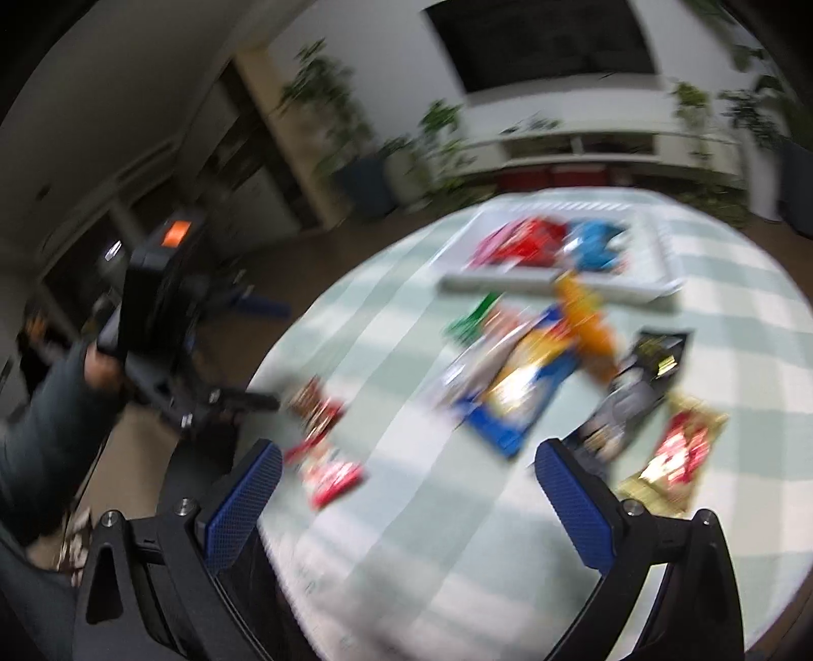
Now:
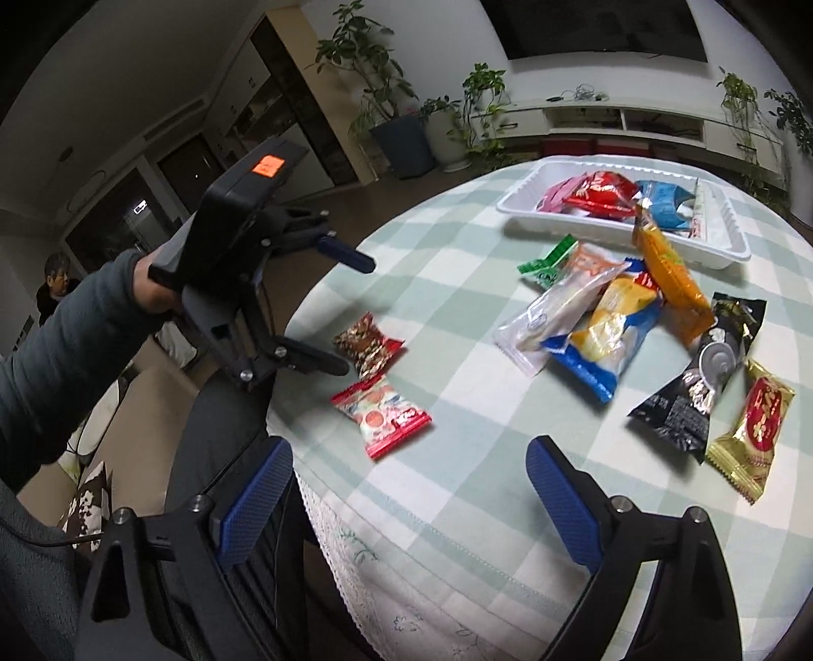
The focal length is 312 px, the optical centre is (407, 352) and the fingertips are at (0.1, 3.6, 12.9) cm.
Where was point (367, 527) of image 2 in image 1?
[314, 563]
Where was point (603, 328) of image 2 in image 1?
[512, 384]
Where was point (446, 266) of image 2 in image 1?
[384, 326]
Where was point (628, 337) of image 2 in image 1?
[539, 388]
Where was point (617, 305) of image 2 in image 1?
[528, 360]
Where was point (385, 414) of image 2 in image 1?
[326, 469]
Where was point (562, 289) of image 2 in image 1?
[479, 348]
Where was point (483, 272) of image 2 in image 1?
[417, 331]
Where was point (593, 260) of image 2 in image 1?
[511, 315]
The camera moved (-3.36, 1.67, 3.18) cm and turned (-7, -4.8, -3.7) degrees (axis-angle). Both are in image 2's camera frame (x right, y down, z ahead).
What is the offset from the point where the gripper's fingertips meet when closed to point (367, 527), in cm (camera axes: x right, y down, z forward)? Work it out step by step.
In image 1: (314, 563)
Lens distortion: too large to triangulate
Depth ≈ 16.3 cm
Right of the camera ≈ -2.4 cm
Down from the camera ≈ 10.3 cm
From the fingertips = (right, down, depth) - fingertips = (-2.4, 10.3, 16.3) - (0.1, 3.6, 12.9) = (-2.5, 6.7, 3.4) cm
If I closed now, would that point be between the fingertips? no
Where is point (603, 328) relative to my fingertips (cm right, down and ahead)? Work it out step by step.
In image 1: (512, 384)
Lens distortion: too large to triangulate
Depth ≈ 15.6 cm
Right of the camera ≈ 11.4 cm
Down from the camera ≈ -1.4 cm
From the fingertips = (right, down, depth) - fingertips = (11.4, -1.4, 15.6) - (0.1, 3.6, 12.9) = (11.3, -5.0, 2.7) cm
If I closed now, would that point be between the fingertips? no
